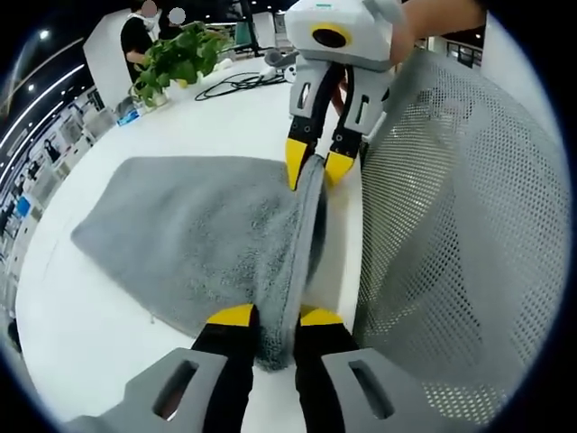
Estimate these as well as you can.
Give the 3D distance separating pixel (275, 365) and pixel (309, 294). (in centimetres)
6.0 cm
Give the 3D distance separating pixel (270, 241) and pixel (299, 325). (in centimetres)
6.9 cm
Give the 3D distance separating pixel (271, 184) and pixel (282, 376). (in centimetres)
16.2 cm
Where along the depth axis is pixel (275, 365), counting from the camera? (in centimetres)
7.9 cm
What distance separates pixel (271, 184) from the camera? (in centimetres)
18.0 cm
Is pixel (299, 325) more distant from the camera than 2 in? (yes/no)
yes
